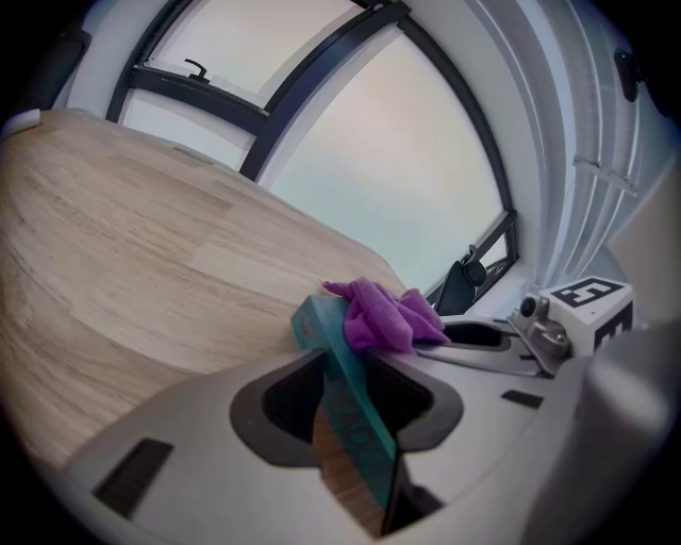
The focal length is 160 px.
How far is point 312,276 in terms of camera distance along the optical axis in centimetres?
21.6

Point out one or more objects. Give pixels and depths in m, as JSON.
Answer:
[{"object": "book", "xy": [319, 325], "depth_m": 0.117}]

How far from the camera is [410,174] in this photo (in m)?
0.746

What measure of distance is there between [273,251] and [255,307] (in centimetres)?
9.4

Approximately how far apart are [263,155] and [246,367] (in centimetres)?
71.1

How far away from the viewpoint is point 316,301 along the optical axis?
12.3 cm

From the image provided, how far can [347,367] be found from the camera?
0.347ft

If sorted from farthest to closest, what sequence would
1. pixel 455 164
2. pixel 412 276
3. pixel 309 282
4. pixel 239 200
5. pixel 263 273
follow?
pixel 412 276
pixel 455 164
pixel 239 200
pixel 309 282
pixel 263 273

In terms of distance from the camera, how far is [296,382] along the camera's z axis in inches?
2.66

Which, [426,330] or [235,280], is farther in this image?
[235,280]

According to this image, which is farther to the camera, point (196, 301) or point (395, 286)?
point (395, 286)

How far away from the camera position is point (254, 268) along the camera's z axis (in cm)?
15.6

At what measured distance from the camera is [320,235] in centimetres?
35.5

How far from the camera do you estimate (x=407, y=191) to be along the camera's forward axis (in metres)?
0.804

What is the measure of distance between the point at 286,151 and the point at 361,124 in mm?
357

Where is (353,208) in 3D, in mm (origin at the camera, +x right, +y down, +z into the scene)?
(66, -348, 816)

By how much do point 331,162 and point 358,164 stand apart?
12.8 centimetres

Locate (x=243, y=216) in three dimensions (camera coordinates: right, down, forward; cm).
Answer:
(-14.5, -8.4, 20.8)
